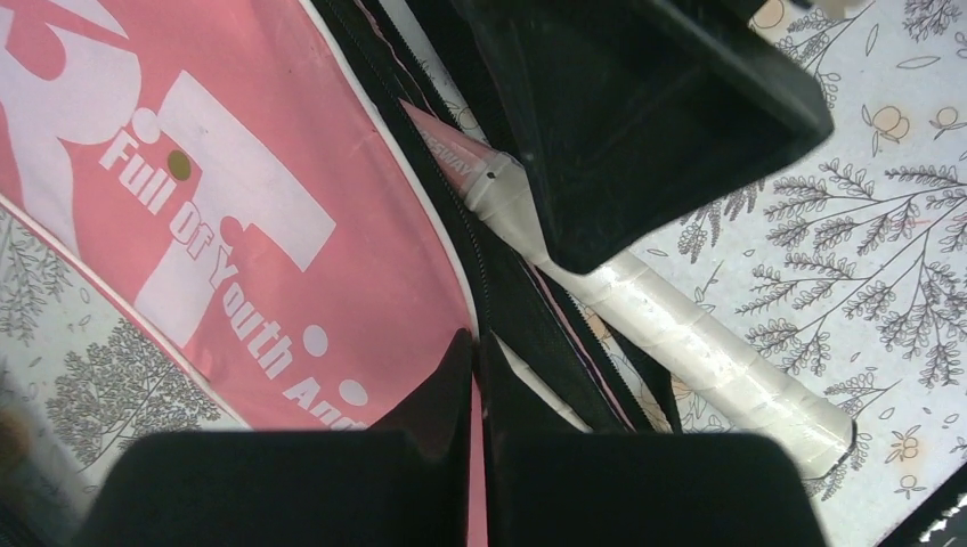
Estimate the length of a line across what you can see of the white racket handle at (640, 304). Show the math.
True size: about 16.1 cm
Opposite edges: (477, 180), (842, 458)
Size in the image = sqrt((842 - 477)^2 + (458 - 180)^2) = 459 px
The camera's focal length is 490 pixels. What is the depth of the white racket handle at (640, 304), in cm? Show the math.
Depth = focal length * true size / size in the image = 490 * 16.1 / 459 = 17.2 cm
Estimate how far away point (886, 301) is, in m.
0.192
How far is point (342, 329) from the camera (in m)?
0.198
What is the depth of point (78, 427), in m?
0.244
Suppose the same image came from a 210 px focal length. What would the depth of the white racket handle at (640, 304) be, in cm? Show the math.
Depth = focal length * true size / size in the image = 210 * 16.1 / 459 = 7.4 cm
